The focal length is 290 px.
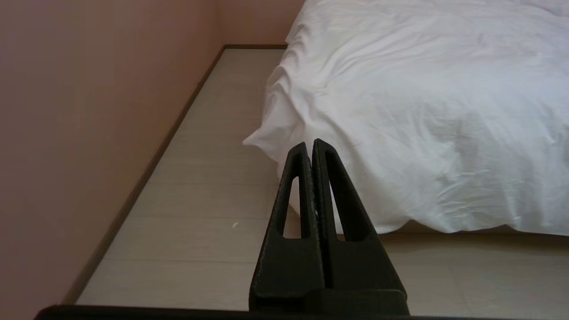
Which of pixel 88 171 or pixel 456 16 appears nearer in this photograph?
pixel 88 171

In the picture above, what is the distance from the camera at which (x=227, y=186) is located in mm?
1299

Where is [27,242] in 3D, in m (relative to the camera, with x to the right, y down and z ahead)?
(-0.655, 0.200, 0.729)

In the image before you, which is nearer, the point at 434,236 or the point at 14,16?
the point at 14,16

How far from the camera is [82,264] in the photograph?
0.925 m

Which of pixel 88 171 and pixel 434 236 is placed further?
pixel 434 236

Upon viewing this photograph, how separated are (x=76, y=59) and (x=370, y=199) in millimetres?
970

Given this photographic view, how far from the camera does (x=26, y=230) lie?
2.372ft

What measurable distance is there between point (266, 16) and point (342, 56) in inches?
83.40

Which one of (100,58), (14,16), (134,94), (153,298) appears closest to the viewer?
(14,16)

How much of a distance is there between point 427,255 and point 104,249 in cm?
114.0

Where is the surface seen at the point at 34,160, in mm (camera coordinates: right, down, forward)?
(-651, -9, 745)

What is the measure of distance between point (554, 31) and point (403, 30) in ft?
1.894

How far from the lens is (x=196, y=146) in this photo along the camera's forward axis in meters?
1.536

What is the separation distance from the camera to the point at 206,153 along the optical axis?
1486mm

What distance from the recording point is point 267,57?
2.577 metres

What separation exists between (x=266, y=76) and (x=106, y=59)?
4.418 ft

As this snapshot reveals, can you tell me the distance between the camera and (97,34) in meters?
0.984

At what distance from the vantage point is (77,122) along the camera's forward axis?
895 mm

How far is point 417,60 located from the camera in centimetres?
81.8

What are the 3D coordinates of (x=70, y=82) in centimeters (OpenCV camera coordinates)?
(-64.8, -24.4, 86.4)

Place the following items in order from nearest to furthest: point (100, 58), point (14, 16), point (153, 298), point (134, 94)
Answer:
point (14, 16)
point (153, 298)
point (100, 58)
point (134, 94)

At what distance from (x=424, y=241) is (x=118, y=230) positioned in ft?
3.777
